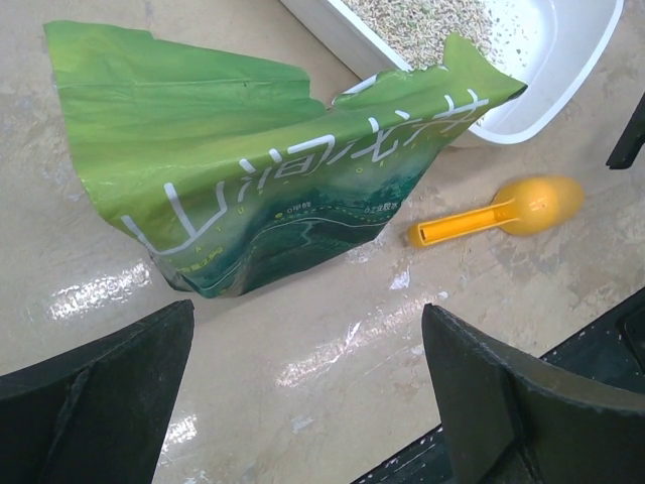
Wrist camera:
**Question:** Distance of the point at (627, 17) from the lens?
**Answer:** About 501 mm

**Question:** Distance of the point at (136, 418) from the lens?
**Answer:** About 103 mm

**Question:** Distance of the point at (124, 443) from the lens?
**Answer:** About 96 mm

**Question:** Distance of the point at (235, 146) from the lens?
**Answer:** About 156 mm

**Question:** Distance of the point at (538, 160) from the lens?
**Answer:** About 441 mm

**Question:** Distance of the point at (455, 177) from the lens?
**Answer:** About 412 mm

